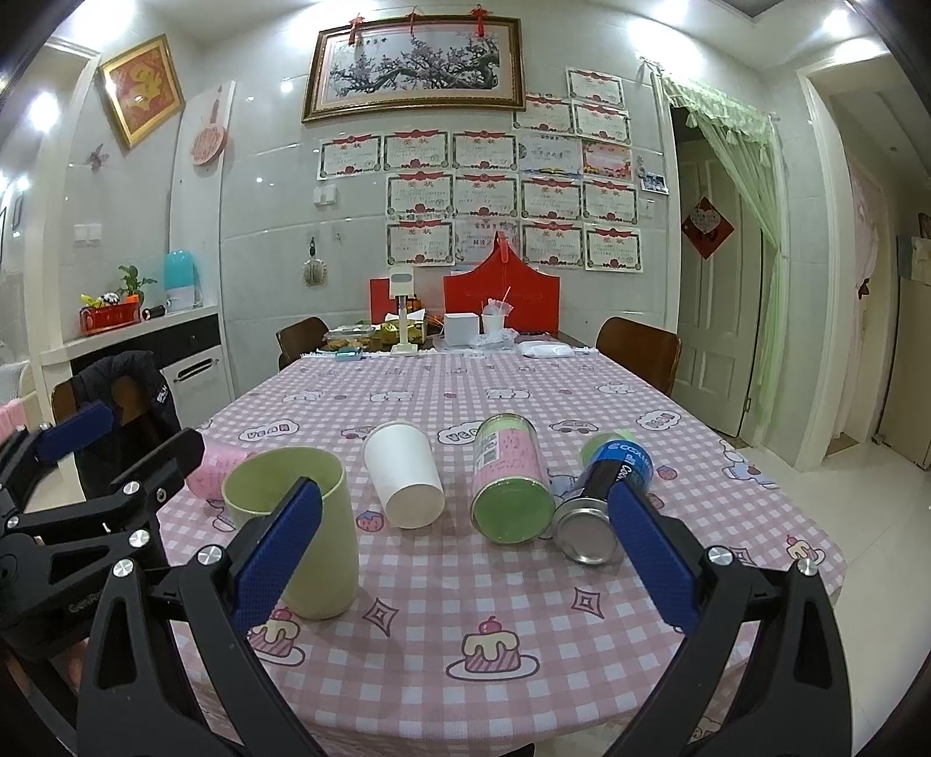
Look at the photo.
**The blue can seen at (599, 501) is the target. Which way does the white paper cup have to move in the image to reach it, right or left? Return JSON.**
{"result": "right"}

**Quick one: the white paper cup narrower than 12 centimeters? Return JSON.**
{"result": true}

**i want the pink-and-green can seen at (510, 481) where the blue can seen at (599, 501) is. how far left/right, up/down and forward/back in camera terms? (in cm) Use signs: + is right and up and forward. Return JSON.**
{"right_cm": 5.9, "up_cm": -0.9, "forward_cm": -3.1}

